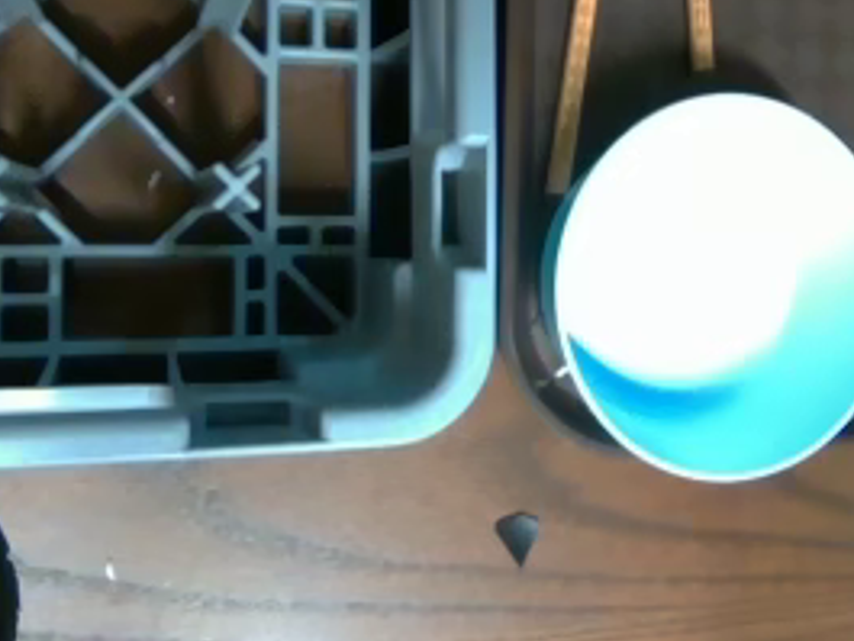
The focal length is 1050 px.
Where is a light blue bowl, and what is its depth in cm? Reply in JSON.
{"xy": [720, 252], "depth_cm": 36.4}
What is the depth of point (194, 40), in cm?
30.6
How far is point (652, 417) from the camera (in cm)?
34.5
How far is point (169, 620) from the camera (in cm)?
31.4
